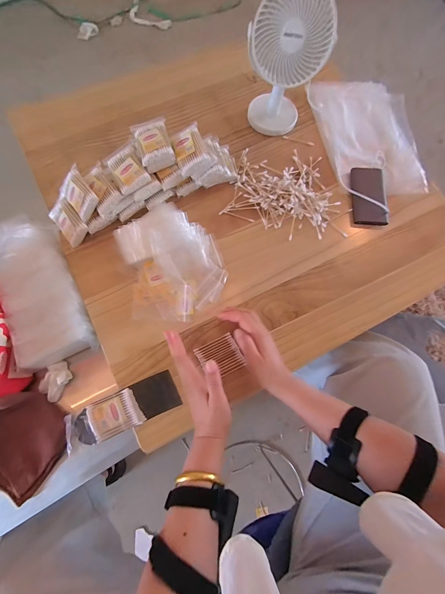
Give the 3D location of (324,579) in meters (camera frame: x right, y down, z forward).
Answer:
(0.131, 0.361, 0.339)

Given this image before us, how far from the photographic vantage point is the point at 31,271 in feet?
1.527

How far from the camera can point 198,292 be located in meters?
0.492

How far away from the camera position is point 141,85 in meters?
0.563

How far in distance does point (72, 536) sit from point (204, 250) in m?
0.566

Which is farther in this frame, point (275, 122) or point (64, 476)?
point (275, 122)

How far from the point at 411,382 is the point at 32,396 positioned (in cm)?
63.6

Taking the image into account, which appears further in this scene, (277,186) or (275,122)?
(275,122)

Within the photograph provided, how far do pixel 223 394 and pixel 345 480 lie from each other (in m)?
0.191

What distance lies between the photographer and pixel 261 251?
0.520m

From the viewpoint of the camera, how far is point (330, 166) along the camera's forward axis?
0.588 meters

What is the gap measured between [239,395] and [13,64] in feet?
5.643

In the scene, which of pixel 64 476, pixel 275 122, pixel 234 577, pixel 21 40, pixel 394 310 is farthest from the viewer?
pixel 21 40

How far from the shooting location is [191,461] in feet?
1.111

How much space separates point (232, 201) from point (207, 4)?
1777 mm

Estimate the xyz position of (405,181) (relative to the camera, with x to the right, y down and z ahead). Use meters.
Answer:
(0.393, -0.248, 0.570)

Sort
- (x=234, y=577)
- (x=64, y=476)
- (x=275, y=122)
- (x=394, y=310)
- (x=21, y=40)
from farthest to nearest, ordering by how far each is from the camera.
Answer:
(x=21, y=40) → (x=275, y=122) → (x=394, y=310) → (x=64, y=476) → (x=234, y=577)

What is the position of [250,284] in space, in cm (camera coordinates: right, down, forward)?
(5.3, -2.4, 50.1)

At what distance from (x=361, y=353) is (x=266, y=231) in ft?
0.962

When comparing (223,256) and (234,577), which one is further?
(223,256)

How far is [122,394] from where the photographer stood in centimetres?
43.6

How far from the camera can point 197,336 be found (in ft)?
1.553

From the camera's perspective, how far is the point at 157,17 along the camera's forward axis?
1.430 m
